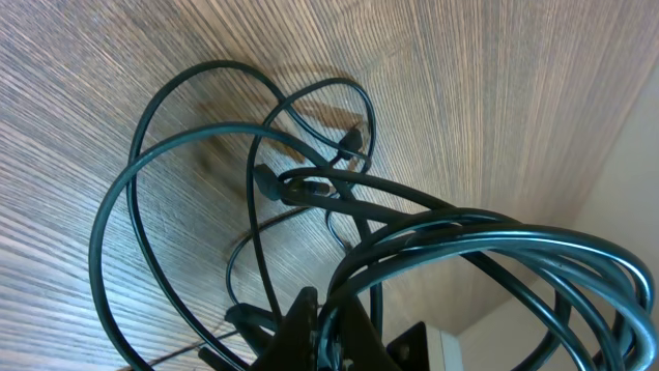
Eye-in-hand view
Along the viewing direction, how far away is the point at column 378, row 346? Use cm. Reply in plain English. It's roughly 6.2 cm from the lens.
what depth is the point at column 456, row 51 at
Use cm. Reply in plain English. Close to 21.9 cm.
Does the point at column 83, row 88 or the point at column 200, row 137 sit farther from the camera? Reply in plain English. The point at column 200, row 137 is deeper.
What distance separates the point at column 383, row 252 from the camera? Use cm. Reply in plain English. It's roughly 9.8 cm from the lens.
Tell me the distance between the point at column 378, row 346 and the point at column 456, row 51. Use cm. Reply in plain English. Straight line: 21.0 cm.
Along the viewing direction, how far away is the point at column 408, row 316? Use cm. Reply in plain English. The depth is 55.9 cm.
